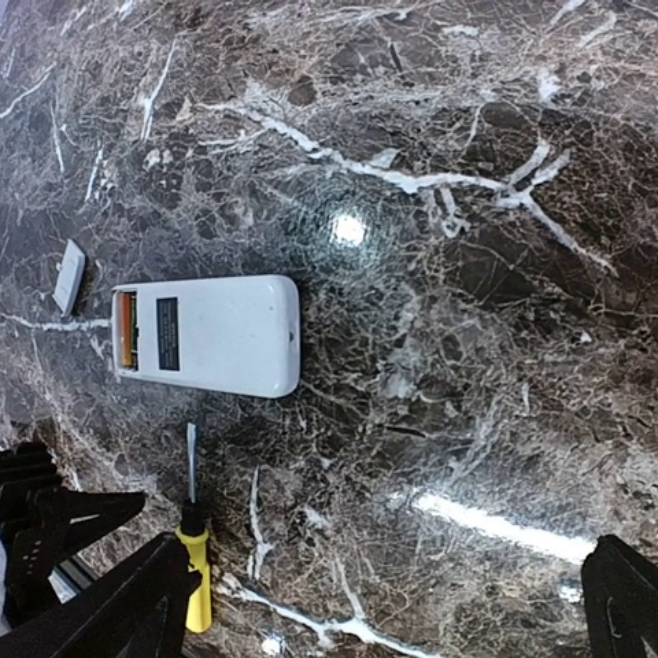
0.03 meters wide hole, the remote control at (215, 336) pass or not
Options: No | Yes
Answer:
No
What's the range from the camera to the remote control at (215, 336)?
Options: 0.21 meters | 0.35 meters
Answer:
0.21 meters
